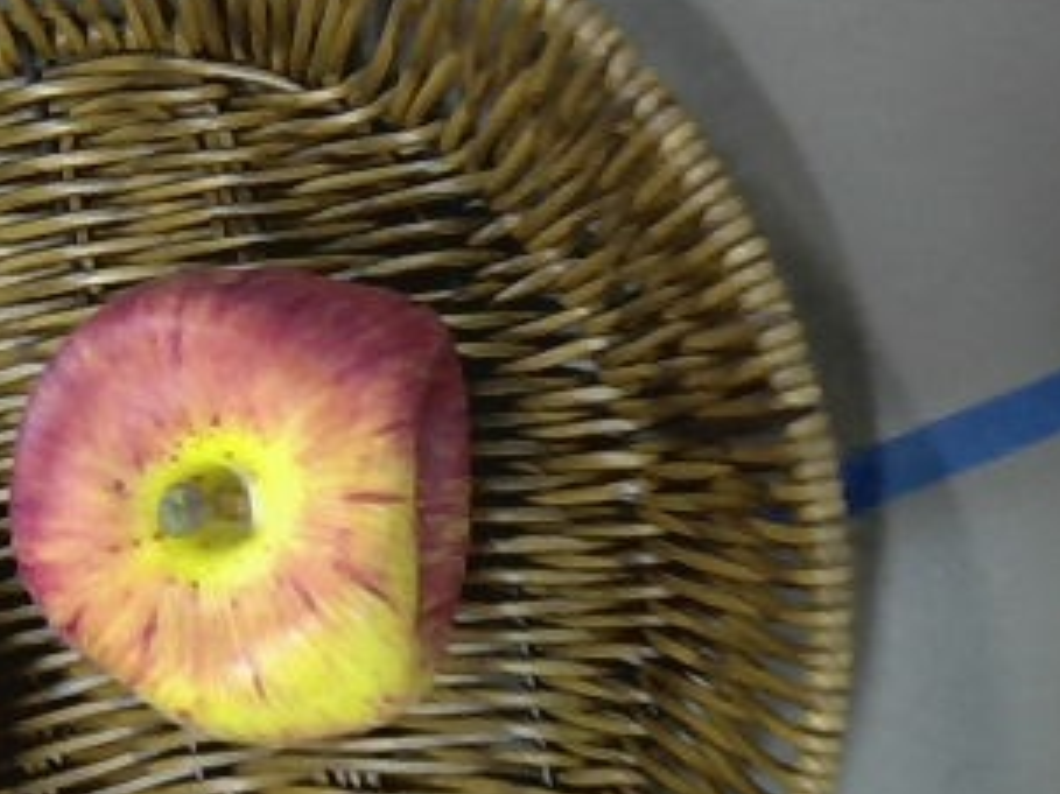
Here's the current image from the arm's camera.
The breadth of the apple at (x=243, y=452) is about 6.6 centimeters.
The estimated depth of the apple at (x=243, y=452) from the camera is 23.2 centimeters.
